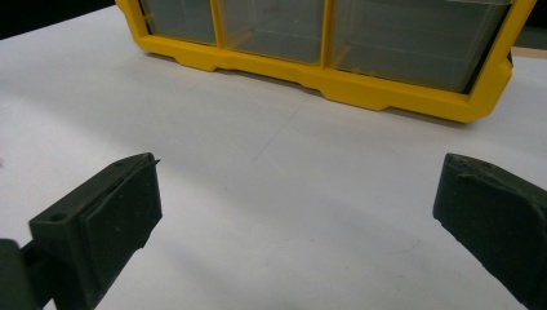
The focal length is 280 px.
I need the actual distance from point column 534, row 211 to point column 173, row 97, not the on-screen one. Use mm. No need to be exact. Reply in plain English.
Answer:
Point column 534, row 211 and point column 173, row 97 sit about 286 mm from each other.
Ranking point column 289, row 109 and point column 457, row 115 by distance from the camera, which comes out farther? Reply in plain English.
Answer:
Depth comparison of point column 289, row 109 and point column 457, row 115: the farther is point column 289, row 109.
dist point column 289, row 109 to point column 457, row 115? Use mm. No need to be exact. Reply in plain English.
Answer:
The distance of point column 289, row 109 from point column 457, row 115 is about 137 mm.
How far does point column 432, row 165 sit from point column 128, row 240? Use mm. No need to be exact. Reply in plain English.
Answer:
The 3D distance between point column 128, row 240 and point column 432, row 165 comes to 200 mm.
